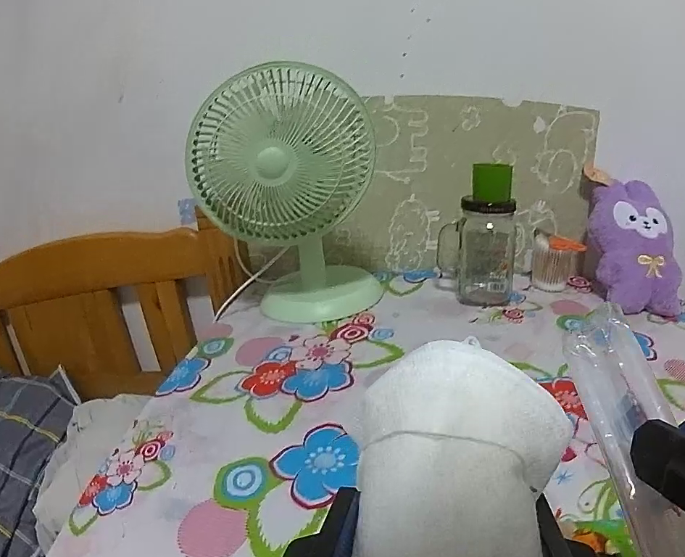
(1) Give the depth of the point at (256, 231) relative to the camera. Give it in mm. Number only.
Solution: 527
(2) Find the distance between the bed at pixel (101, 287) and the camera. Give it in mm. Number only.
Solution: 800
